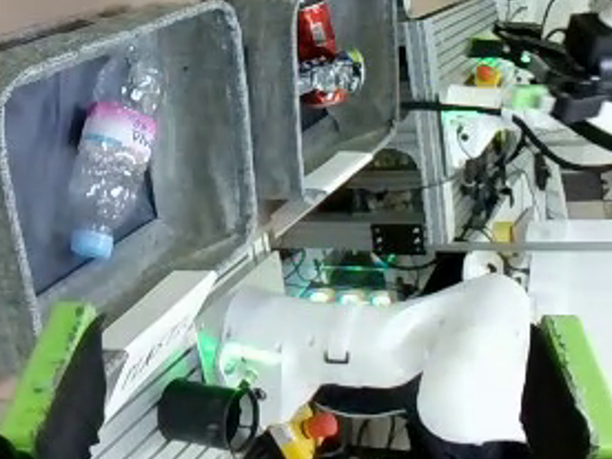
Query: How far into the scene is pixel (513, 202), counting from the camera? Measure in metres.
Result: Somewhere near 2.649m.
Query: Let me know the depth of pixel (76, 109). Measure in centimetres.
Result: I'd say 62.3cm.
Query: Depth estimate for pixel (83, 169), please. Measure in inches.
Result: 23.7in.
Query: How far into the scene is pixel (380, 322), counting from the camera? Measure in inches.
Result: It's roughly 40.9in from the lens.
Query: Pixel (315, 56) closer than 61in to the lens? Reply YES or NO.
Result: YES
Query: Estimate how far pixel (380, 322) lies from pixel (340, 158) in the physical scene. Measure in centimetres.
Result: approx 22.9cm
